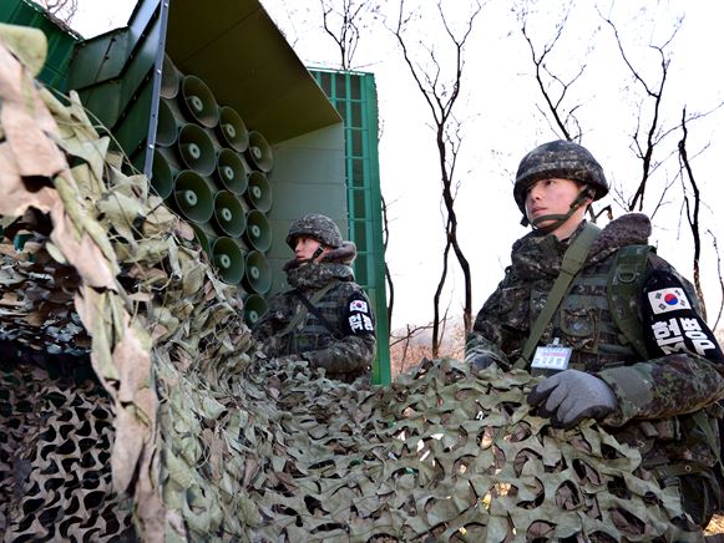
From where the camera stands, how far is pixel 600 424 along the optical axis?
139 centimetres

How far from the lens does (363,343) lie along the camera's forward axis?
3445 millimetres

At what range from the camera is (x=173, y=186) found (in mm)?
3711

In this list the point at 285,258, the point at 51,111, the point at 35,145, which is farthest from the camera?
the point at 285,258

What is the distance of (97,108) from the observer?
3727 millimetres

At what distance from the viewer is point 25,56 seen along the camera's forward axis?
20.4 inches

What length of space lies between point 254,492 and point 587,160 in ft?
6.10

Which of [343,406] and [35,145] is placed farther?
[343,406]

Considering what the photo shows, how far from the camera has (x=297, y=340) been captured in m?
3.67

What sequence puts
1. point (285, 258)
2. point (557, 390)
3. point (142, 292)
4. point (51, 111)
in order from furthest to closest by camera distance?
1. point (285, 258)
2. point (557, 390)
3. point (142, 292)
4. point (51, 111)

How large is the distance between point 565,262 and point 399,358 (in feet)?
48.8

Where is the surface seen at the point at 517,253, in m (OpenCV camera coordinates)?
(0.63, -0.07, 2.38)

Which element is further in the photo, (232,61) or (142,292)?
(232,61)

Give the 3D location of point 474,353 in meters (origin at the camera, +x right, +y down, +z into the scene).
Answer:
(0.41, 0.30, 2.14)

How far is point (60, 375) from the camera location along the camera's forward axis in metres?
1.50

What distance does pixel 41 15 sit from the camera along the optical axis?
3.73m

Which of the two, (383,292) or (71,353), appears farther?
(383,292)

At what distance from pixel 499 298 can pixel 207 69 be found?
2855 mm

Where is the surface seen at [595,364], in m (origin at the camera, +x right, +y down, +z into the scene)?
(0.80, 0.32, 2.01)

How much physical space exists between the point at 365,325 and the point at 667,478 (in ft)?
6.77

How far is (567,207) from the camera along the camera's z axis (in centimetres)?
231

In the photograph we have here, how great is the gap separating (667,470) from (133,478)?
1.67 m

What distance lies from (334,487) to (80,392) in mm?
732
